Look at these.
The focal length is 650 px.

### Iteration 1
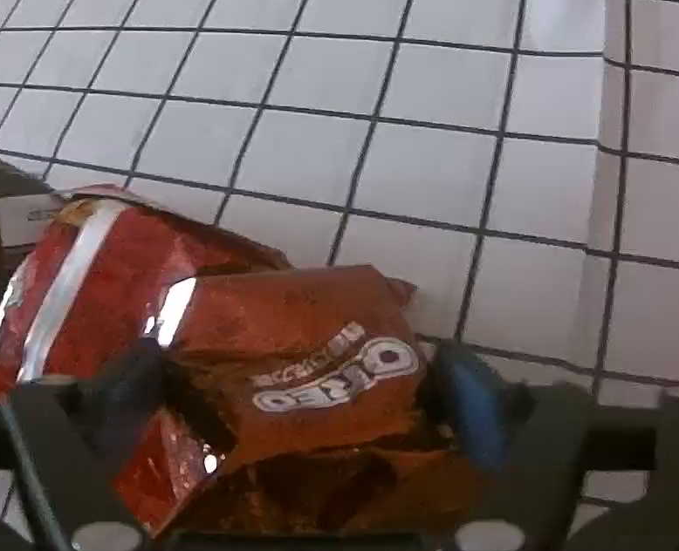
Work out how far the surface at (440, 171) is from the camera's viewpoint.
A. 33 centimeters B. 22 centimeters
B
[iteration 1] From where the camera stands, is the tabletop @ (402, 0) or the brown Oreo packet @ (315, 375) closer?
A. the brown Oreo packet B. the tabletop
A
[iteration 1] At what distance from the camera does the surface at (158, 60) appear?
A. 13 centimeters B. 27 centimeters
B

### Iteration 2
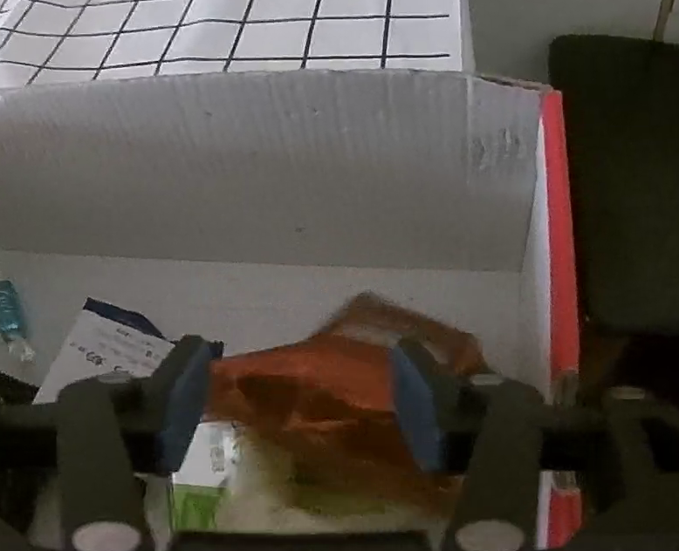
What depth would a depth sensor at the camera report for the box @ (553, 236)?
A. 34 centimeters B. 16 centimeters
B

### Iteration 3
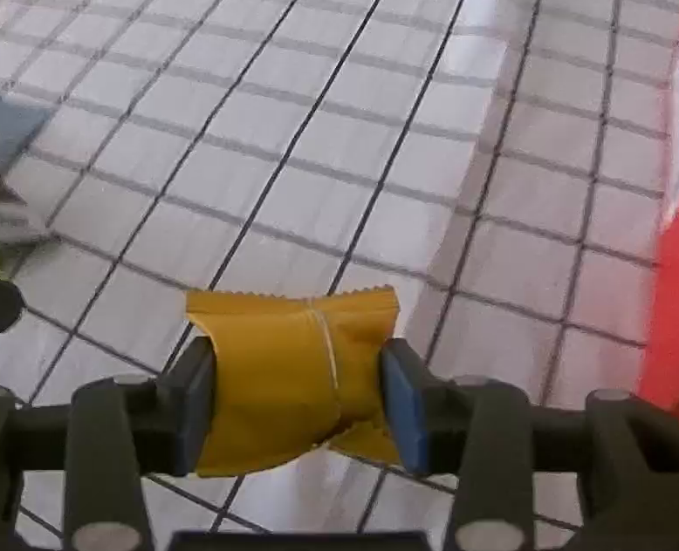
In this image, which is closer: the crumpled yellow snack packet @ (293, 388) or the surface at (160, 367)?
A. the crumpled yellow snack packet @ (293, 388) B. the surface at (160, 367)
A
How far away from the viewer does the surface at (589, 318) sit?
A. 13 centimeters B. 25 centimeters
B

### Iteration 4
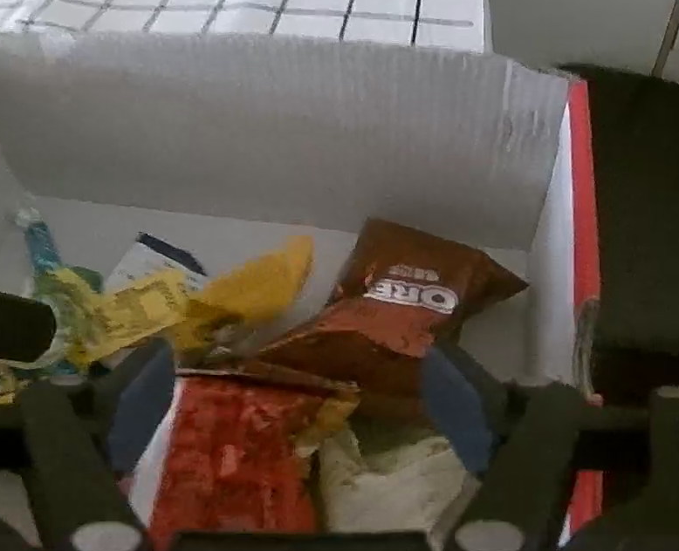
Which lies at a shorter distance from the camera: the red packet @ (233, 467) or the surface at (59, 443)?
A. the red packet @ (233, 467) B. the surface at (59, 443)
B
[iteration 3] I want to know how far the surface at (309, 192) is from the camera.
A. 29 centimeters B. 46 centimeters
A

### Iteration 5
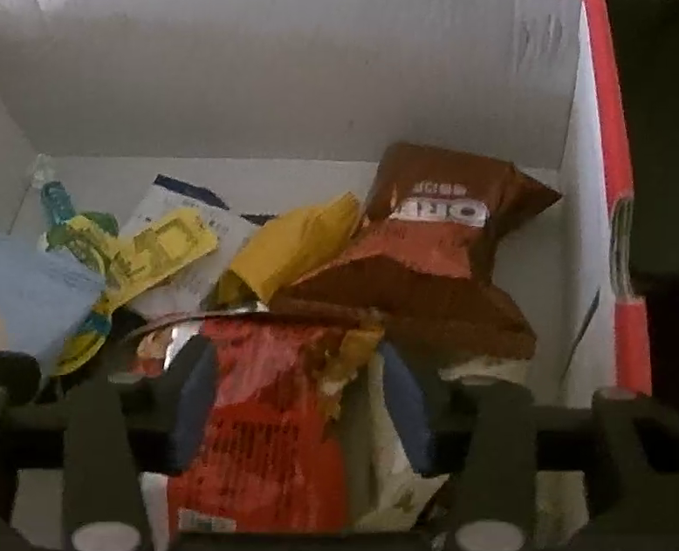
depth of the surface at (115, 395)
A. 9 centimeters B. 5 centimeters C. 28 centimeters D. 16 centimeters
A
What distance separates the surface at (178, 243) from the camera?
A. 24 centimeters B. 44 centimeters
A
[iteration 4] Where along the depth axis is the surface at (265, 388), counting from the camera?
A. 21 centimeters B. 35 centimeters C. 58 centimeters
A
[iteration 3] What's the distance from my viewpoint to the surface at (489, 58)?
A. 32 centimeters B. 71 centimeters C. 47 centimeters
A
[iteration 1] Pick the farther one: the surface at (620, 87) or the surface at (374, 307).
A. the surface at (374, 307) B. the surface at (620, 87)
B
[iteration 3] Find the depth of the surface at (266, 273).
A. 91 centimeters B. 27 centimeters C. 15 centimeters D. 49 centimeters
B
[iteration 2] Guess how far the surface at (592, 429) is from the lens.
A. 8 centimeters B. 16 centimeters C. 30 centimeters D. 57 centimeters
A
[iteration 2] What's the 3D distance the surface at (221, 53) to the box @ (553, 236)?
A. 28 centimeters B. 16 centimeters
A
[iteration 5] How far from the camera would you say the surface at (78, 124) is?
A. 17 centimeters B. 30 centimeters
B
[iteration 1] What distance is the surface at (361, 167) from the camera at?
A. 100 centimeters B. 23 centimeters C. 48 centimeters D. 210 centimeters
B
